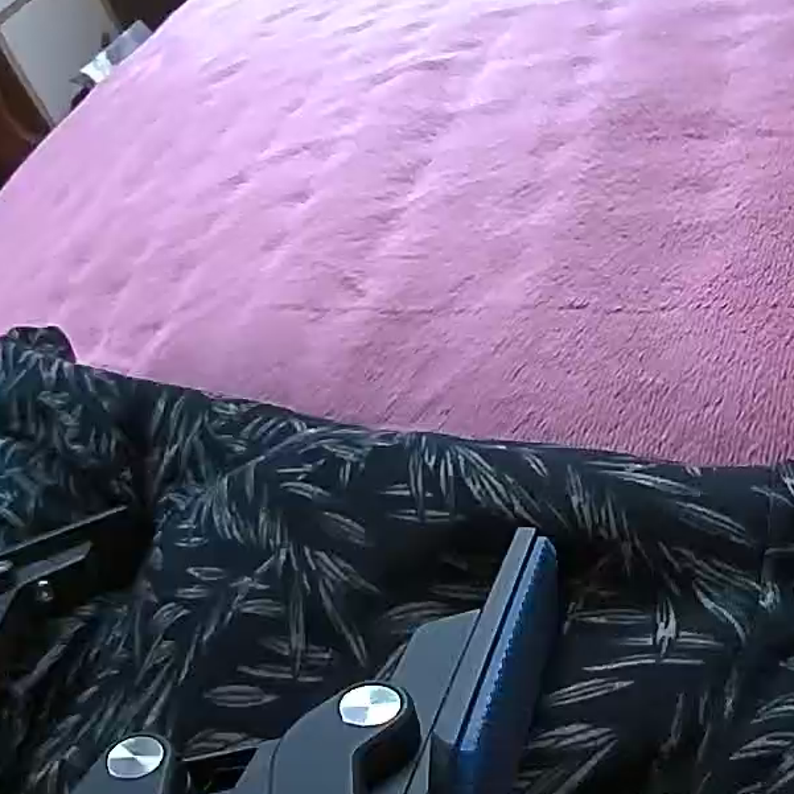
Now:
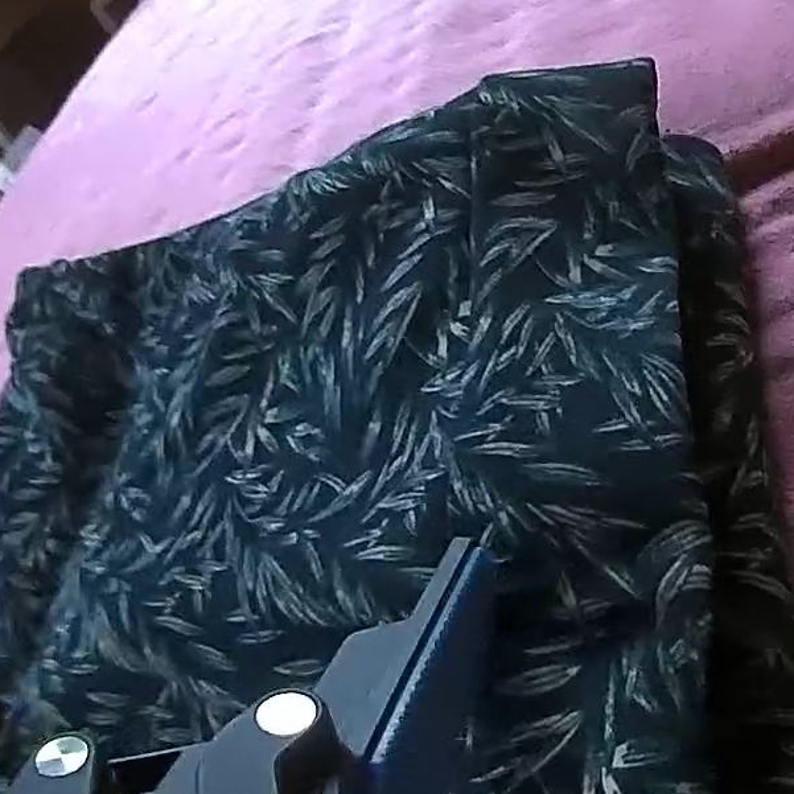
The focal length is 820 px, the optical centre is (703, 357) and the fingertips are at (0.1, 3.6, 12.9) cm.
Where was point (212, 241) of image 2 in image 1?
[261, 443]
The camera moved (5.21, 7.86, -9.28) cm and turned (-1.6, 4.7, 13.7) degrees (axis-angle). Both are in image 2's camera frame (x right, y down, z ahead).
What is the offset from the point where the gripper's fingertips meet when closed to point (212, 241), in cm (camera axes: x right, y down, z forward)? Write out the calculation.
In image 1: (261, 443)
Lens distortion: too large to triangulate
Depth by eye ≈ 22.3 cm
Right of the camera ≈ -15.5 cm
Down from the camera ≈ -3.7 cm
Offset = (right, down, depth) − fingertips = (-15.5, -3.7, 22.3) − (0.1, 3.6, 12.9) = (-15.6, -7.3, 9.4) cm
Would the fingertips close on that exact spot? no
